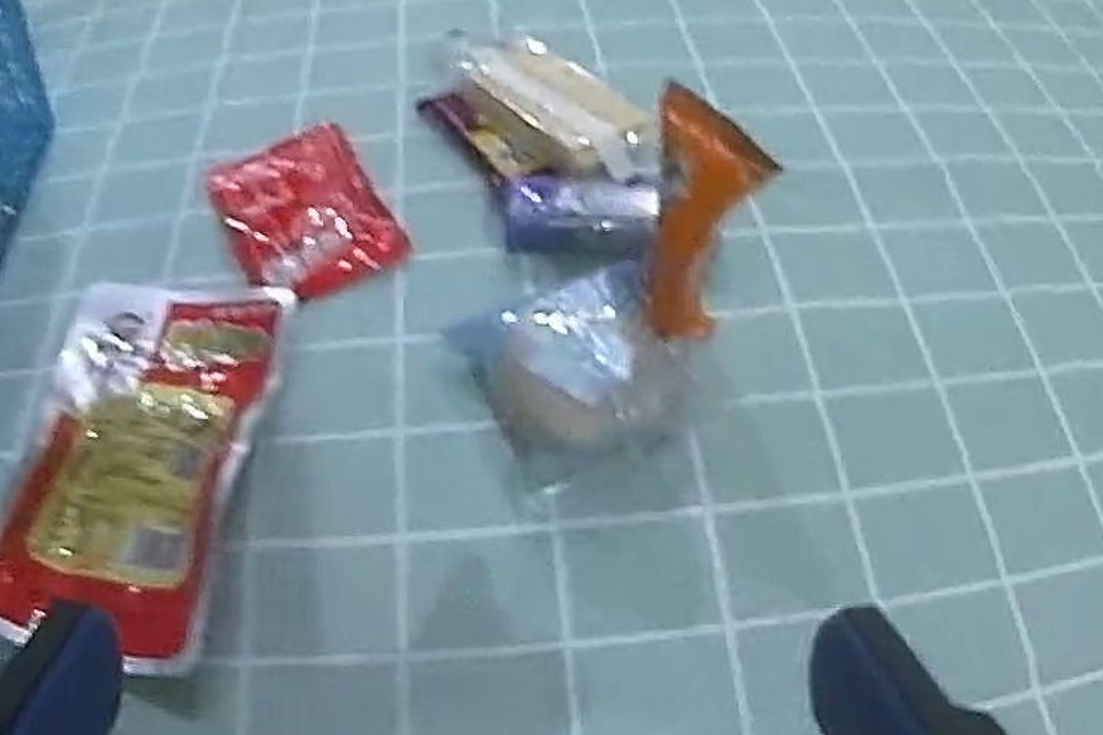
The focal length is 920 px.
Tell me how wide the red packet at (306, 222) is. ~5 centimetres
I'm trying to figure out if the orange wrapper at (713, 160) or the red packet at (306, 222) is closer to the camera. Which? The orange wrapper
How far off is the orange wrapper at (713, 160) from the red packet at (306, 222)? ~15 centimetres
